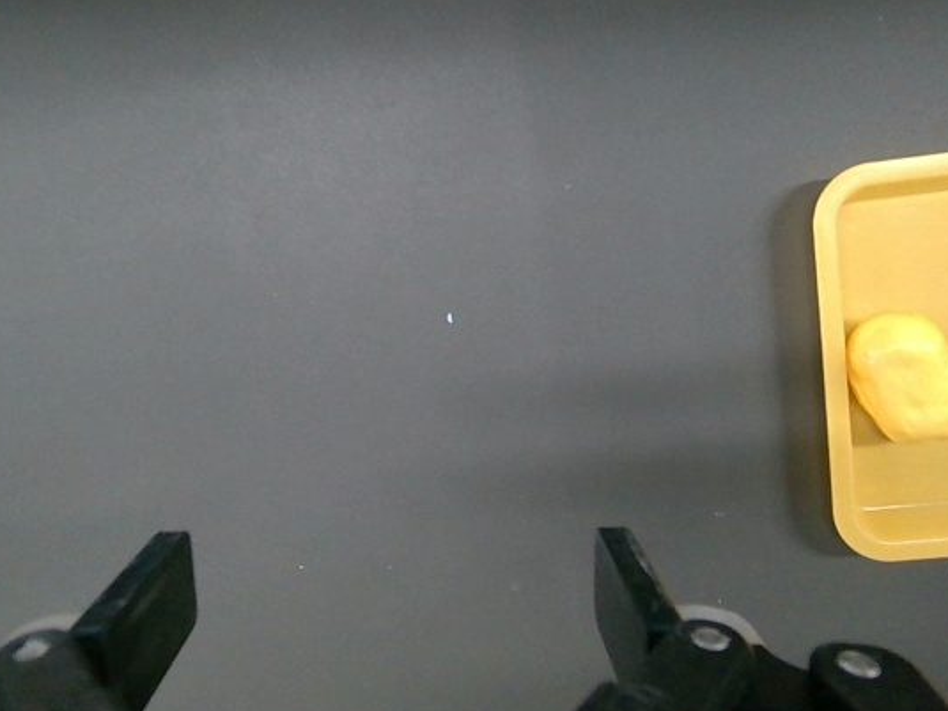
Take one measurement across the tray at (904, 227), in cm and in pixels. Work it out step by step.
Real size ≈ 26.3 cm
Edge pixels: (907, 158), (907, 559)
Apparent size = 559 - 158 = 401 px
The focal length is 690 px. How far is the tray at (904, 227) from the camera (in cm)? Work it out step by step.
Distance = focal length × real size / apparent size = 690 × 26.3 / 401 = 45.3 cm
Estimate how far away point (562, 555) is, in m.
0.499
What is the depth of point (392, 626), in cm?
51.4
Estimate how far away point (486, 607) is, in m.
0.507
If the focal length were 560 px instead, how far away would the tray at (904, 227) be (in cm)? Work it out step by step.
Distance = focal length × real size / apparent size = 560 × 26.3 / 401 = 36.7 cm
